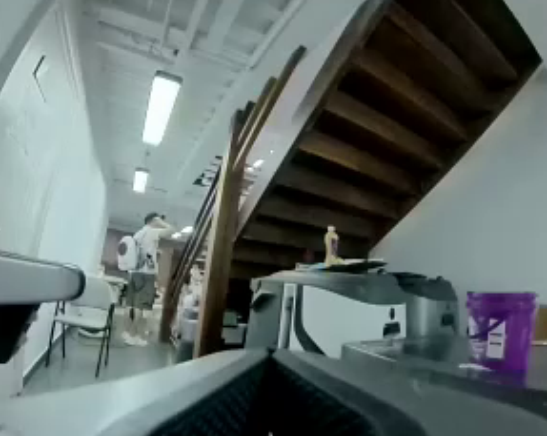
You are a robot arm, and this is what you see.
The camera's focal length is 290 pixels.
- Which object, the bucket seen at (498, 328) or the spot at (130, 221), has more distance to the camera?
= spot at (130, 221)
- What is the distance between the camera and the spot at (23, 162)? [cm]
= 120.3
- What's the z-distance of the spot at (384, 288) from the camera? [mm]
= 1147
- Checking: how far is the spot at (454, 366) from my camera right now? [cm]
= 54.3
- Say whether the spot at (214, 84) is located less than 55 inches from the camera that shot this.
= no
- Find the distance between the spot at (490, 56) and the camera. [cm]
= 135.4
